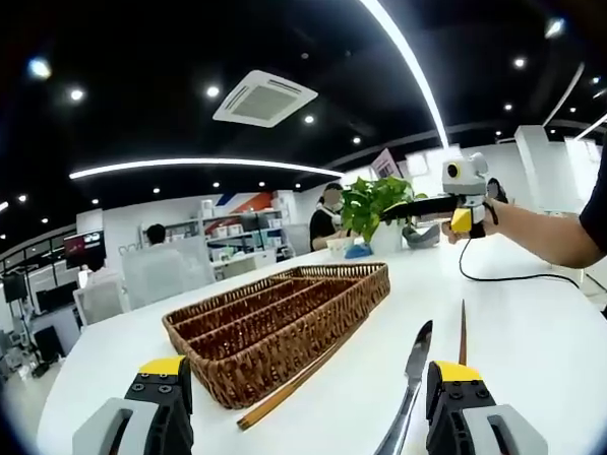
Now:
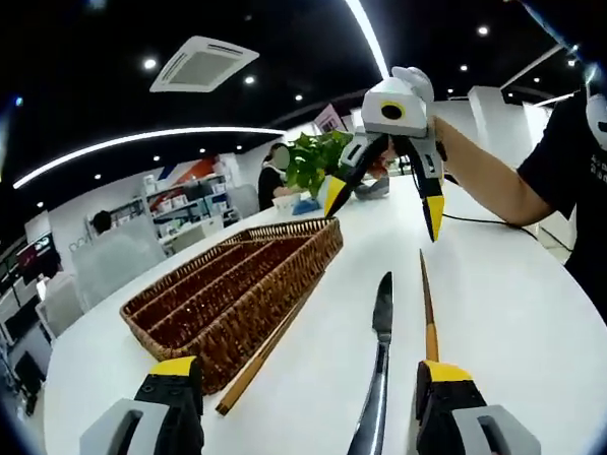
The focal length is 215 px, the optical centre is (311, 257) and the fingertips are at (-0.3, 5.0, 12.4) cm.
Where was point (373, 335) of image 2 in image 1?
[404, 379]
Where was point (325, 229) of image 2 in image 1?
[374, 274]
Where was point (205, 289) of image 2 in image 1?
[251, 316]
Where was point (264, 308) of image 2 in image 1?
[305, 341]
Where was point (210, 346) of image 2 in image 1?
[247, 366]
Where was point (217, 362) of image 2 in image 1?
[250, 381]
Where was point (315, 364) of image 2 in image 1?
[343, 399]
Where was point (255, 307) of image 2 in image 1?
[297, 339]
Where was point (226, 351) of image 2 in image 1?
[260, 374]
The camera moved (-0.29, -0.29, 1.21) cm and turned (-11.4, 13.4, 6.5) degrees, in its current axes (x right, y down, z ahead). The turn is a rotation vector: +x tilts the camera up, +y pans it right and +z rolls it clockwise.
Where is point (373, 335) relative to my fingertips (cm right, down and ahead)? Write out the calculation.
Match in image 1: (404, 379)
Lens distortion: too large to triangulate
Depth ≈ 16.8 cm
Right of the camera ≈ 5.3 cm
Down from the camera ≈ 6.5 cm
From the fingertips = (right, down, depth) - fingertips = (5.3, 6.5, 16.8) - (-0.3, 5.0, 12.4) = (5.6, 1.5, 4.4) cm
Between the fingers? no
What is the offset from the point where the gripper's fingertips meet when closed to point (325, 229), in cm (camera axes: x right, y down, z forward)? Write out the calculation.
Match in image 1: (374, 274)
Lens distortion: small
Without the rotation = (374, 274) rotated by (11.4, -13.4, -6.5) degrees = (321, 227)
Disparity in x = 321 - 325 = -4 px, too small to triangulate
Depth ≈ 32.8 cm
Right of the camera ≈ 2.3 cm
Down from the camera ≈ -4.4 cm
From the fingertips = (right, down, depth) - fingertips = (2.3, -4.4, 32.8) - (-0.3, 5.0, 12.4) = (2.6, -9.4, 20.4) cm
Between the fingers? no
